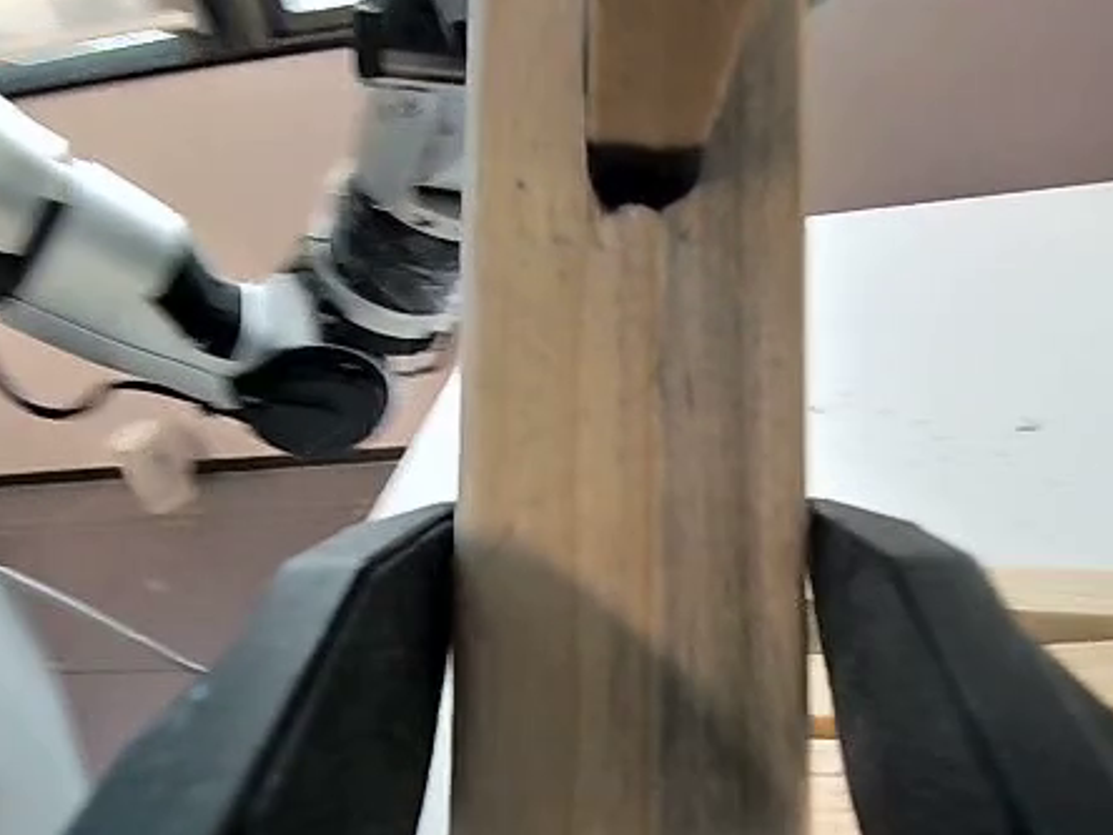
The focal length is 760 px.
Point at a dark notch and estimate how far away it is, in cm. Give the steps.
Pixel: (642, 171)
Edges: (591, 176), (699, 181)
Size in pixels = sqrt((699 - 591)^2 + (181 - 176)^2) = 108 px
Physical size ≈ 1.3 cm
Depth = focal length * physical size / size in pixels = 760 * 1.3 / 108 = 9.1 cm
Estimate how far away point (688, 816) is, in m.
0.08
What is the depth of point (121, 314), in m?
0.32
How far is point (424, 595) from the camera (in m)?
0.08
